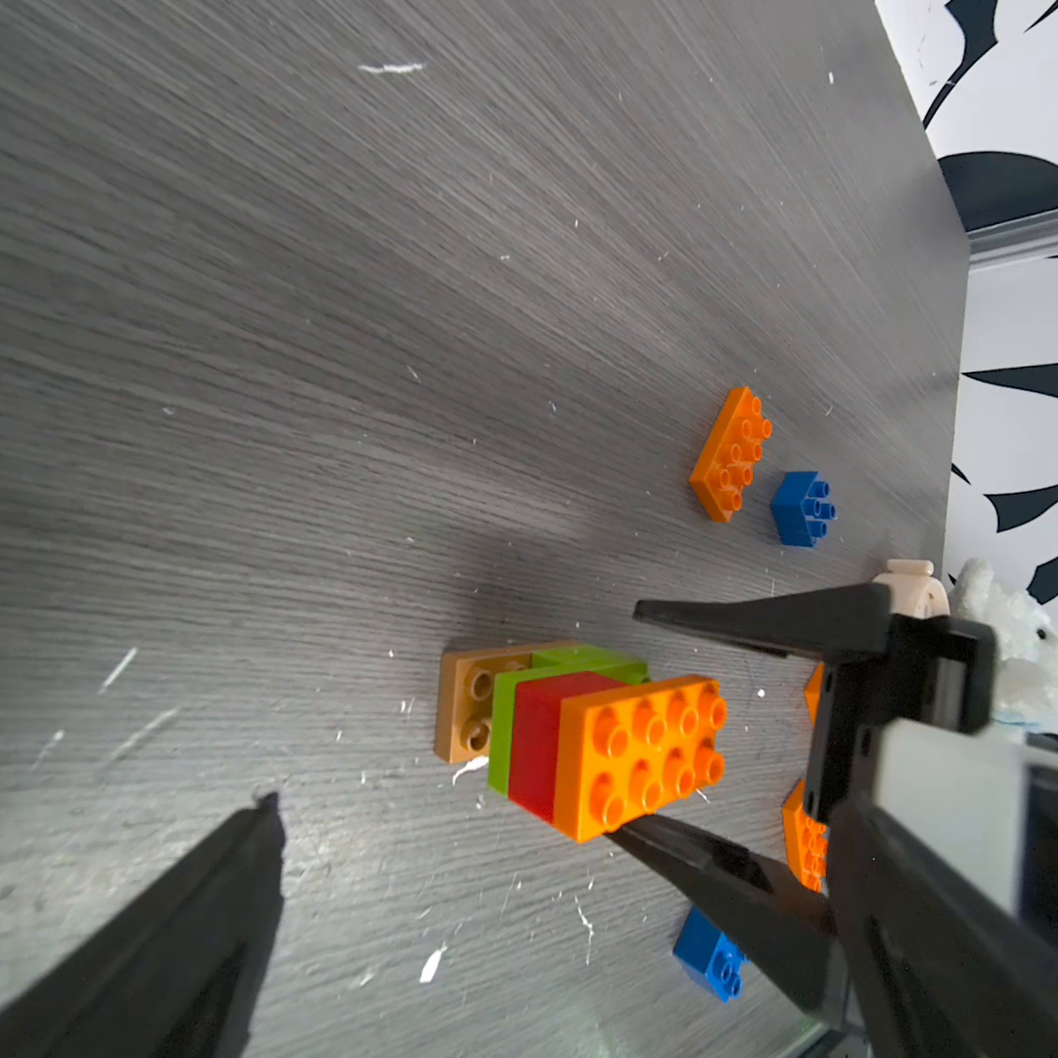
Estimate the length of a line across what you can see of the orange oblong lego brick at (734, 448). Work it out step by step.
Physical size ≈ 6.5 cm
Endpoints: (706, 512), (757, 398)
Apparent size = √((757 - 706)² + (512 - 398)²) = 125 px
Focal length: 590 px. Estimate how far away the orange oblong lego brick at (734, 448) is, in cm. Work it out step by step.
Distance from the camera = focal length × physical size / apparent size = 590 × 6.5 / 125 = 30.7 cm
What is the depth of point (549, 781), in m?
0.156
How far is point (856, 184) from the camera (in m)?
0.451
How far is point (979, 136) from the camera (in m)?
0.616
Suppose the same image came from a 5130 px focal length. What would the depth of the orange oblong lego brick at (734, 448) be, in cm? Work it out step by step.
Distance from the camera = focal length × physical size / apparent size = 5130 × 6.5 / 125 = 266.8 cm
